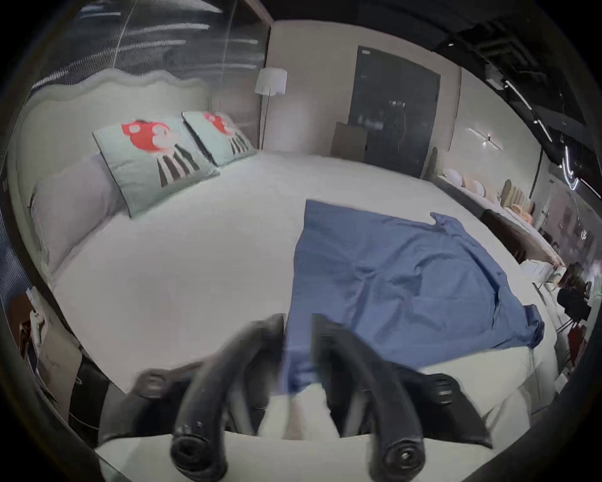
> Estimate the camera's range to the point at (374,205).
553 mm
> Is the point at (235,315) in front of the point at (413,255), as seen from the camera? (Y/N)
Y
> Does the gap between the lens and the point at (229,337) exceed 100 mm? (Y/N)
Y
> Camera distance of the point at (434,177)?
2300 mm
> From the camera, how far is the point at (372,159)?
2605 mm
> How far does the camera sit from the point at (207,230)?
349 mm
